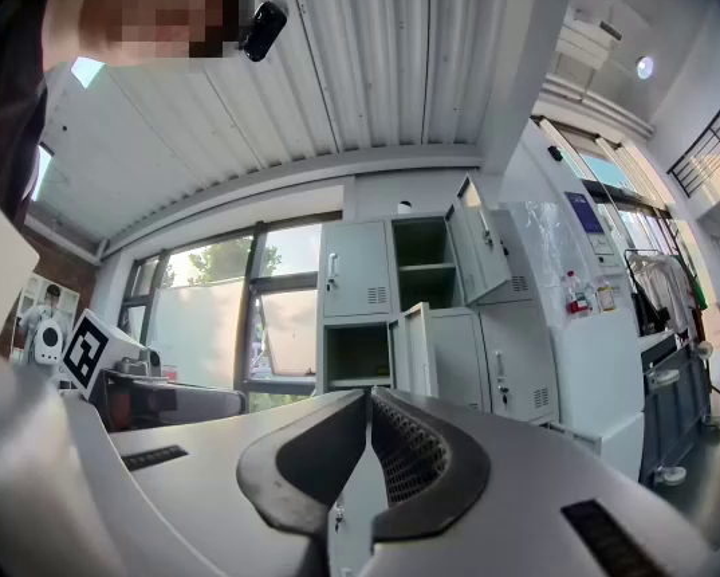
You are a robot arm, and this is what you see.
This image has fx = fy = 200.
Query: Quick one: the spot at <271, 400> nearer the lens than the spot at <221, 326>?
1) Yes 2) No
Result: 1
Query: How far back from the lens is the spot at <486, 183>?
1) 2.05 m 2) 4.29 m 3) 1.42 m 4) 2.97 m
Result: 3
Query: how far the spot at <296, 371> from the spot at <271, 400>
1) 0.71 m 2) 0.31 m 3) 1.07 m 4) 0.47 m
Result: 2
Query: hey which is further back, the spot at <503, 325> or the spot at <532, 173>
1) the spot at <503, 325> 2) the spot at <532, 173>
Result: 2
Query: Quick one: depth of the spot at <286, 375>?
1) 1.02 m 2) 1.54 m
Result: 2
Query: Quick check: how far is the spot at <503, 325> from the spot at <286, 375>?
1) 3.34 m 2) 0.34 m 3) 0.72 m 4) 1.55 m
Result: 4
